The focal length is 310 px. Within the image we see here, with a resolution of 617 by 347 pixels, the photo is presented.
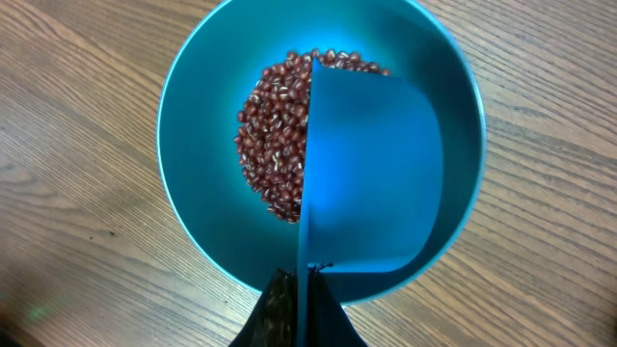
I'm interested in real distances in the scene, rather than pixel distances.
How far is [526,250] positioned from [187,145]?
253 millimetres

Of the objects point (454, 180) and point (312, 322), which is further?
point (454, 180)

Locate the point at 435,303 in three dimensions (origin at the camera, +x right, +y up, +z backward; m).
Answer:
(0.106, -0.107, -0.254)

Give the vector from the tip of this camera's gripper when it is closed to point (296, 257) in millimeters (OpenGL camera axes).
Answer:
(-6, -20, -105)

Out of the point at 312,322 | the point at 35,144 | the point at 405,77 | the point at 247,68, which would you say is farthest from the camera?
the point at 35,144

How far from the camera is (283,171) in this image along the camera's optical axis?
204mm

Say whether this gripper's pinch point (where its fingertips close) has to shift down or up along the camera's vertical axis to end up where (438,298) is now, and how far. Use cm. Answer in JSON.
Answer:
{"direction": "down", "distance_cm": 6.8}

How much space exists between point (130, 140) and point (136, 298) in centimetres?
16.4

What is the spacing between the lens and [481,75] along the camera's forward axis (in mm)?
222

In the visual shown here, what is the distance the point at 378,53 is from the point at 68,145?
31.1 centimetres

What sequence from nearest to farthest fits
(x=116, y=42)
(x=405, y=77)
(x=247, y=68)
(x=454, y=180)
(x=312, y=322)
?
(x=312, y=322), (x=454, y=180), (x=405, y=77), (x=247, y=68), (x=116, y=42)

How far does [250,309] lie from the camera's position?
0.293 m

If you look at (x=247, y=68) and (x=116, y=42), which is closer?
(x=247, y=68)

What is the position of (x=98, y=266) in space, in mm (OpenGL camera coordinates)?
(-218, -100, -327)

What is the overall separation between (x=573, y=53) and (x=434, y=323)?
0.731 feet

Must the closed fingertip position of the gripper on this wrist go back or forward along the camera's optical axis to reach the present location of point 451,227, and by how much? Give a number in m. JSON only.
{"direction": "forward", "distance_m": 0.050}

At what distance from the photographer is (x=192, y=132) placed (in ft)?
0.631

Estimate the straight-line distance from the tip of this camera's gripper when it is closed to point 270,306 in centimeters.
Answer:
2.8

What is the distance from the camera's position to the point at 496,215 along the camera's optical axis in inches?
9.20

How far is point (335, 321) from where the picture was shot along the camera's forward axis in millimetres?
62

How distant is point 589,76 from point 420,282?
7.40 inches

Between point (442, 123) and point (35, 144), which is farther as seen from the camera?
point (35, 144)

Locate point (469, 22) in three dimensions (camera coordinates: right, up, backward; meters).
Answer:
(0.115, 0.106, -0.219)

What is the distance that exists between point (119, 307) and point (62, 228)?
104 millimetres

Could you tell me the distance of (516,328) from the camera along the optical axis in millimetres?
242

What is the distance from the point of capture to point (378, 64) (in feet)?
0.635

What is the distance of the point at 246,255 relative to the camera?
0.189m
